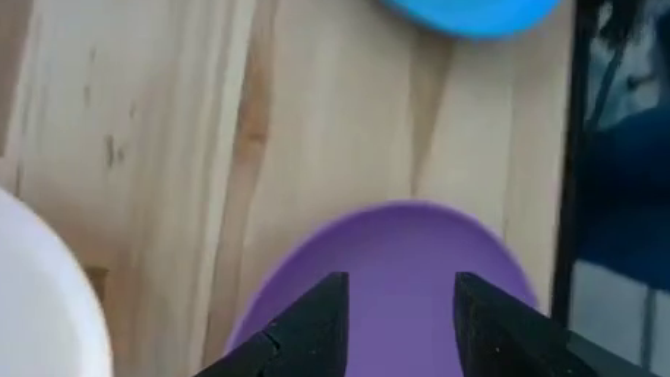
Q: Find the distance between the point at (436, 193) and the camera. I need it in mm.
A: 286 mm.
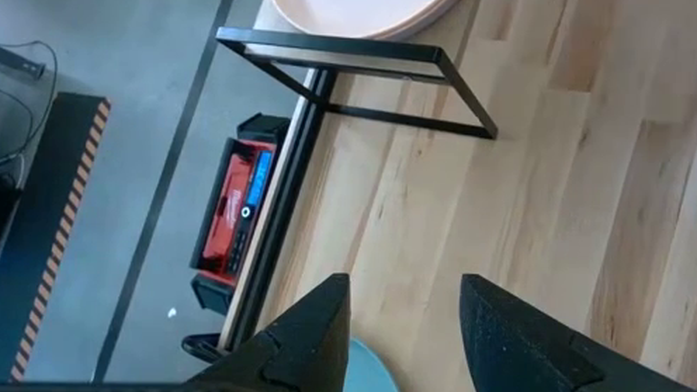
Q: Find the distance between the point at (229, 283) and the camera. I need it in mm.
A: 1144 mm.
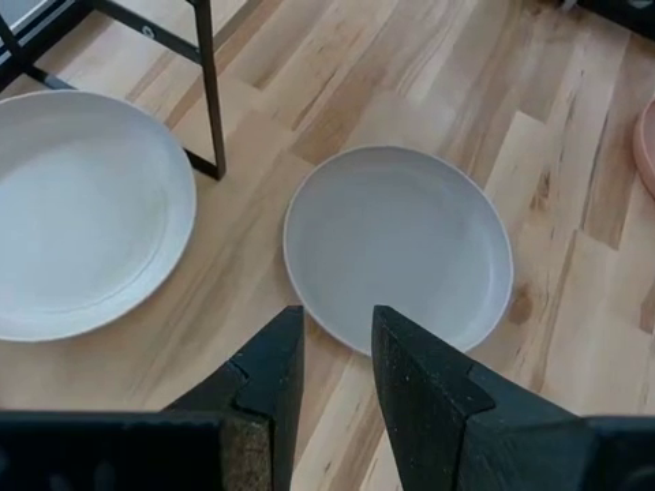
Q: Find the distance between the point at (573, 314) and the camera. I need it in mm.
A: 383 mm.
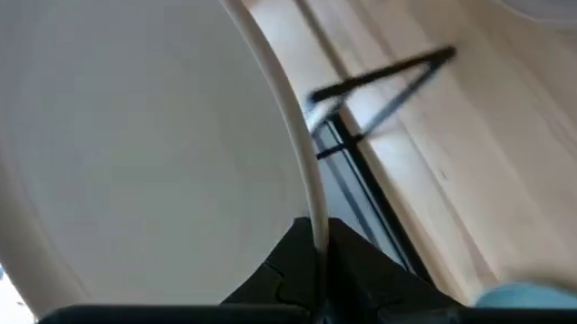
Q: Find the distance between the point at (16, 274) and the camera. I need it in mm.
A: 180 mm.
